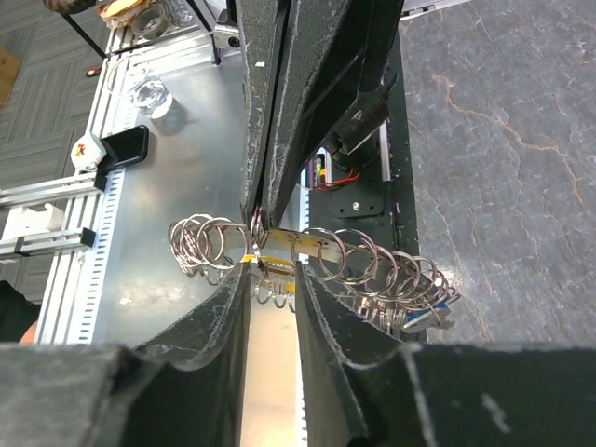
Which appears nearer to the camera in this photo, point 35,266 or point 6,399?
point 6,399

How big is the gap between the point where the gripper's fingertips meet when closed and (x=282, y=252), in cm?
1.8

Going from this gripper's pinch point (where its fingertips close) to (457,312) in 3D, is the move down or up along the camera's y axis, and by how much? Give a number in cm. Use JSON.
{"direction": "down", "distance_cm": 8.5}

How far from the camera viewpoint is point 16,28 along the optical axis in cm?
271.5

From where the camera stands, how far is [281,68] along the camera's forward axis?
12.8 centimetres

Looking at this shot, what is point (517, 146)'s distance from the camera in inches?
20.50

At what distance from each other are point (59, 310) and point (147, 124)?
367mm

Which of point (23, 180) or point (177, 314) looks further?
point (23, 180)

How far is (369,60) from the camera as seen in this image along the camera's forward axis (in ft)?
0.55

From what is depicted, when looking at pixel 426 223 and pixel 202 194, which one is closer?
pixel 426 223

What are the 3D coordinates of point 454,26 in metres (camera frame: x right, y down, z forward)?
(0.237, -0.298, 0.617)

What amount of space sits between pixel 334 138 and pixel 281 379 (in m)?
0.30

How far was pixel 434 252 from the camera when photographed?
1.655 feet

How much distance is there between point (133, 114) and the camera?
771mm

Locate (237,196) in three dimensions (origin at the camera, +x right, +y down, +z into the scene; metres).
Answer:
(-0.096, -0.041, 0.623)

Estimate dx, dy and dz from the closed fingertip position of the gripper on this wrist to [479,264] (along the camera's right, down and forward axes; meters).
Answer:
(0.223, 0.031, 0.335)

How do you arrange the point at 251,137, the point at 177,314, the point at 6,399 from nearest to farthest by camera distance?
the point at 6,399, the point at 251,137, the point at 177,314

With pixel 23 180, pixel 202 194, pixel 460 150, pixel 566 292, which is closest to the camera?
pixel 566 292

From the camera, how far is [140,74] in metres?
0.81

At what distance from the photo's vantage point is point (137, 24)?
2.796 feet

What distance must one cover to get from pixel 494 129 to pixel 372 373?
0.57m

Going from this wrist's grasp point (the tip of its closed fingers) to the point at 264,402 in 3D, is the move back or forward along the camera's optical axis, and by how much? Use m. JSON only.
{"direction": "forward", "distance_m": 0.350}

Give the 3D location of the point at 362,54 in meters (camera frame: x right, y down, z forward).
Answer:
(0.025, -0.067, 0.160)

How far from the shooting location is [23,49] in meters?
2.57

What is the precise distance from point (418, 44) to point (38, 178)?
208.7 cm

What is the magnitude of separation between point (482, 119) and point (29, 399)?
603 millimetres

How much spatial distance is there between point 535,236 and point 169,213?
52.1 cm
